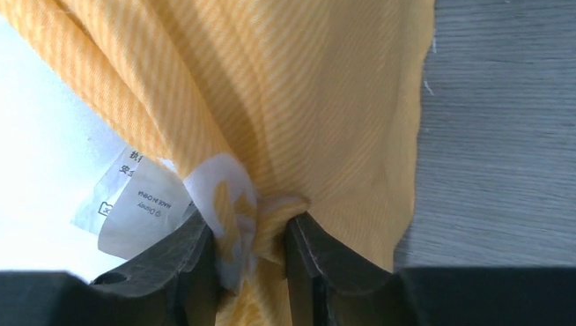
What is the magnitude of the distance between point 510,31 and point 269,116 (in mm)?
142

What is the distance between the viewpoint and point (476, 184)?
0.212 m

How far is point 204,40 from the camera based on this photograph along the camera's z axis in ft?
0.380

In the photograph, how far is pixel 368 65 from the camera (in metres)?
0.152

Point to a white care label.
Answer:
[129,203]

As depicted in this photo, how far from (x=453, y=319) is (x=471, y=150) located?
0.196m

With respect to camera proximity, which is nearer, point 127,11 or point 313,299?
point 313,299

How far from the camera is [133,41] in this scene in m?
0.107

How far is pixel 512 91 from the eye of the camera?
0.640 ft

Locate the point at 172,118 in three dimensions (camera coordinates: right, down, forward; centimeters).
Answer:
(-3.4, -1.3, 11.0)

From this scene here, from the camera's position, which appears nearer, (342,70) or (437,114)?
(342,70)

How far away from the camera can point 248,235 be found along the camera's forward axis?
120 millimetres

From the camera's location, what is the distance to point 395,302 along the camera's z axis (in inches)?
1.49

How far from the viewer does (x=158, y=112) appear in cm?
10.9

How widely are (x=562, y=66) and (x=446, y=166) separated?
69 millimetres

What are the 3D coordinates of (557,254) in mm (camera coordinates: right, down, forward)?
(139, 47, 206)

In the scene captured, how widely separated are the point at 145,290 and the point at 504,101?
0.196m

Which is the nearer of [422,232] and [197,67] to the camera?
[197,67]
